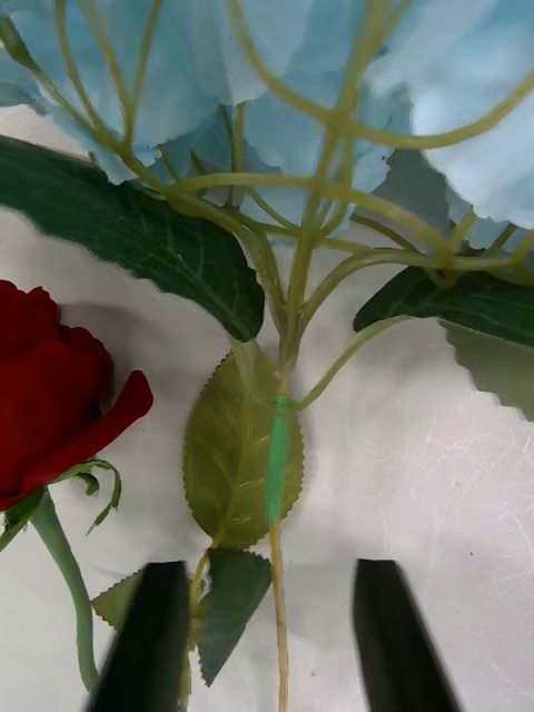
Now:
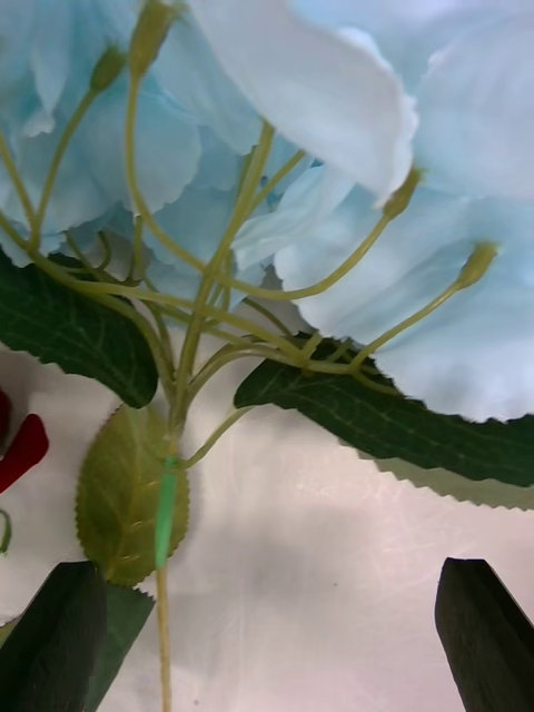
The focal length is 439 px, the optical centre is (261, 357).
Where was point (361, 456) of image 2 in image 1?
[504, 403]
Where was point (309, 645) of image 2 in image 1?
[442, 620]
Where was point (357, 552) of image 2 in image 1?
[500, 515]
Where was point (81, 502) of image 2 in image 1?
[188, 462]
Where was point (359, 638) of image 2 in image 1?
[504, 615]
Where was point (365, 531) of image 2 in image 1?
[510, 491]
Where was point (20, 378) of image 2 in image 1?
[124, 336]
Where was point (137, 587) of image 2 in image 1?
[250, 550]
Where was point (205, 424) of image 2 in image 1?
[316, 373]
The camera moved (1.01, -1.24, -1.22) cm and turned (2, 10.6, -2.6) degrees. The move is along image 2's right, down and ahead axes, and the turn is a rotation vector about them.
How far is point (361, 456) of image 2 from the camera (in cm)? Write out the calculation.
Match in image 1: (504, 403)
Lens distortion: small
Corrected for the turn = (504, 403) rotated by (-2, -10.6, 2.6) degrees = (405, 423)
Parallax in x = 405 - 361 = 44 px
Pixels from centre = 405 - 261 = 144 px
Depth = (focal length · move right - pixels from centre · move ahead) / parallax = (439 · 1.01 - 144 · (-1.22)) / 44 = (443.39 - (-175.68)) / 44 = 619.07 / 44 = 14.1 cm
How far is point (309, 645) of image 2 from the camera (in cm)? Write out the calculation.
Match in image 1: (442, 620)
Lens distortion: small
Corrected for the turn = (442, 620) rotated by (-2, -10.6, 2.6) degrees = (344, 632)
Parallax in x = 344 - 309 = 35 px
Pixels from centre = 344 - 261 = 83 px
Depth = (focal length · move right - pixels from centre · move ahead) / parallax = (439 · 1.01 - 83 · (-1.22)) / 35 = (443.39 - (-101.26)) / 35 = 544.65 / 35 = 15.6 cm
